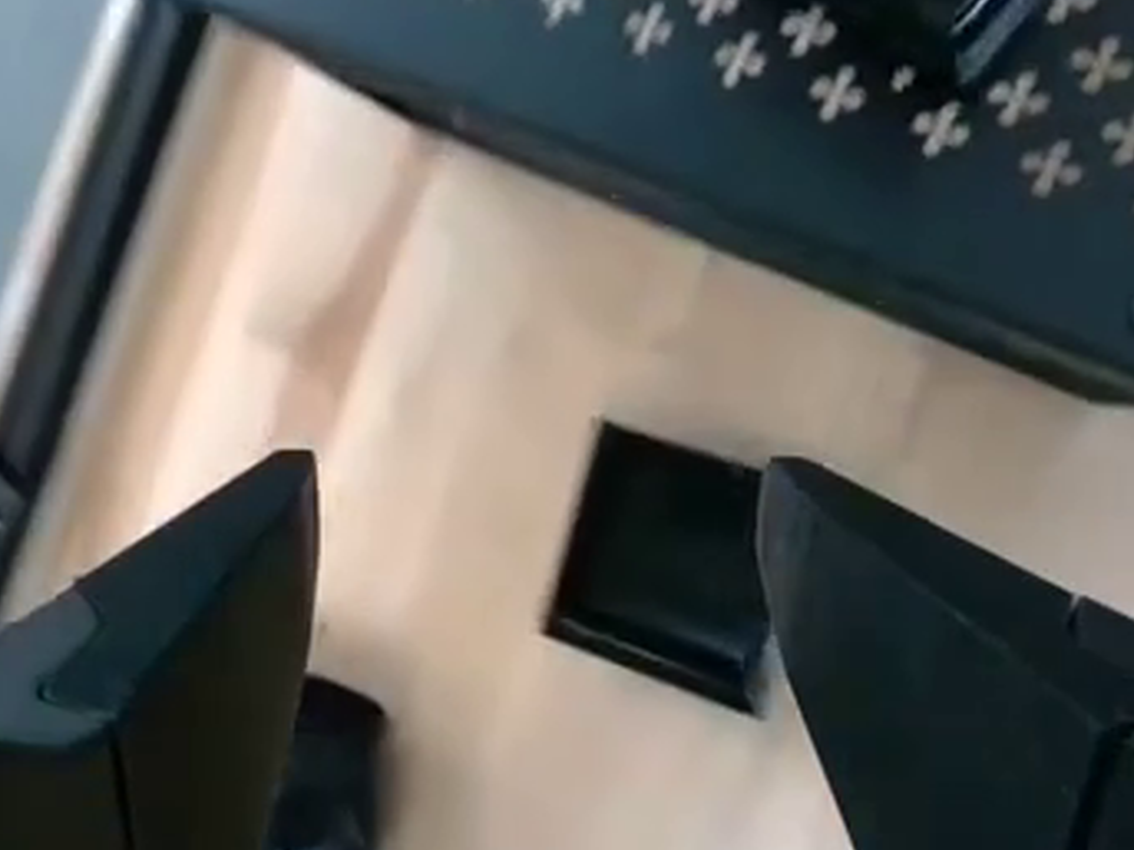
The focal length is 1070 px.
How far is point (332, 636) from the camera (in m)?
0.34
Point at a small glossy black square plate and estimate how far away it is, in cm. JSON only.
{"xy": [662, 573], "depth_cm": 29.5}
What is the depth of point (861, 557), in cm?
8.5
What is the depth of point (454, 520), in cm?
32.7
